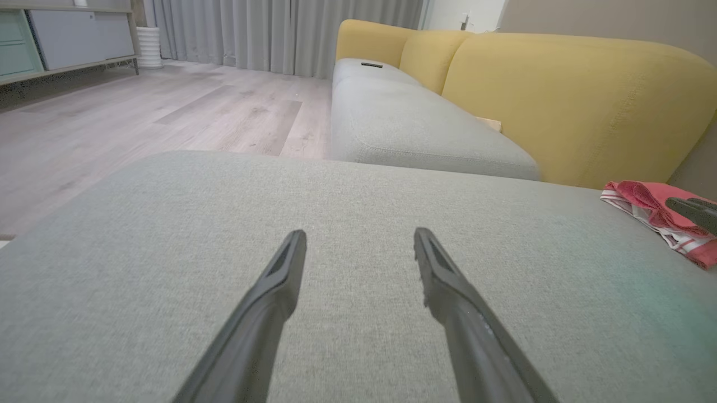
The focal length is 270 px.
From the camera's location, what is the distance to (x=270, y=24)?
3.20m

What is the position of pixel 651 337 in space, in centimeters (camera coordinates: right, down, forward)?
(26.7, 11.4, 23.2)

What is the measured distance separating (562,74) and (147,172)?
1.03m

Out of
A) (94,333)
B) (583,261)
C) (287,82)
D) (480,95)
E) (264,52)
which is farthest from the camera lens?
(264,52)

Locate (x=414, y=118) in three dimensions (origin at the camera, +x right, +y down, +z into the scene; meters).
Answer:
(0.171, -0.287, 0.825)

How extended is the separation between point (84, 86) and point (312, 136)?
179.4cm

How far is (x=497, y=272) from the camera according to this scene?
0.883 ft

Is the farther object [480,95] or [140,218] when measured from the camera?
[480,95]

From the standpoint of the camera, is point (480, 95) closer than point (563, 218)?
No

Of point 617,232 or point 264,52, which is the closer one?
point 617,232

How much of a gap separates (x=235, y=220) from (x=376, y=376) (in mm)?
203

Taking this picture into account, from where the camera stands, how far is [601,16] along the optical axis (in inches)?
38.18

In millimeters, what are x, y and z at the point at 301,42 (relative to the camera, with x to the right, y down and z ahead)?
(-704, -2107, 3335)

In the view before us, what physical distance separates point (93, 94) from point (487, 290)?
2.58 meters

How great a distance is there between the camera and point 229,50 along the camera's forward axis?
330.2 centimetres

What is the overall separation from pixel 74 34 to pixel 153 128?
42.62 inches

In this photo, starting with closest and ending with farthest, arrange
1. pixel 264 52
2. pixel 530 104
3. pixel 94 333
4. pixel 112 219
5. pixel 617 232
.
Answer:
pixel 94 333, pixel 112 219, pixel 617 232, pixel 530 104, pixel 264 52

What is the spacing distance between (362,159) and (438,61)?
136.2cm

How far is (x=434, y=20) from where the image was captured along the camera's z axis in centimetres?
274.3

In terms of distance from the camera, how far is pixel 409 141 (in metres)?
0.70

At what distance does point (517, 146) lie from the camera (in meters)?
0.84

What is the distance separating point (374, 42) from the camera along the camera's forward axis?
8.462ft

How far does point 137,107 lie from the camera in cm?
165.2
